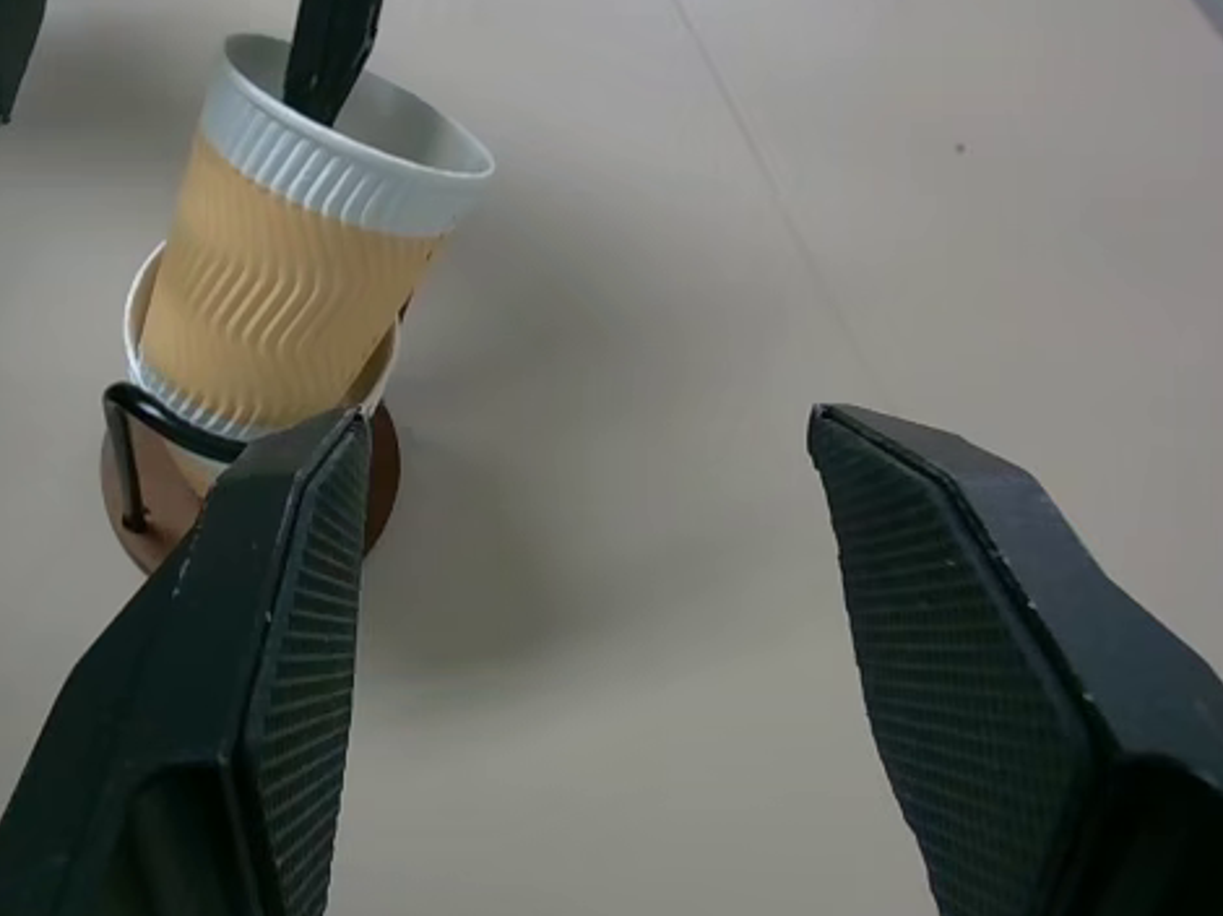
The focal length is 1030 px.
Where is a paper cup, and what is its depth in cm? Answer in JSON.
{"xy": [310, 227], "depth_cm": 23.4}
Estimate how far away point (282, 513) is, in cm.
7.6
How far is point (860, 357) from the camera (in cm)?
46.0
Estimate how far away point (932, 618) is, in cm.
7.6
